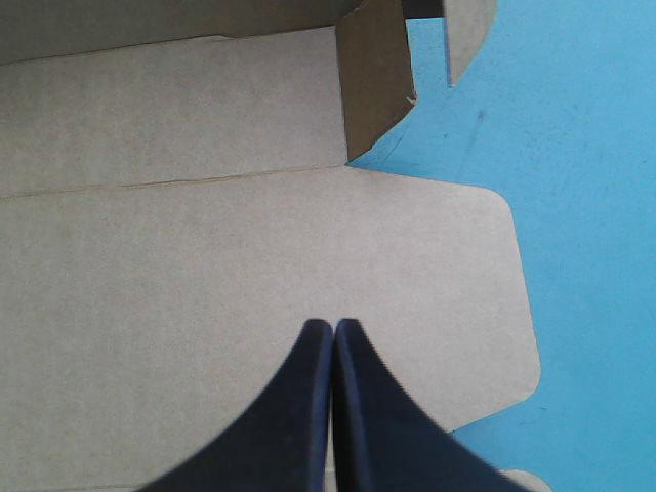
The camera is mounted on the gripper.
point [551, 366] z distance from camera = 0.337 m
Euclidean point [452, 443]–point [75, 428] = 0.305 m
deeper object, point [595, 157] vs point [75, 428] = point [595, 157]
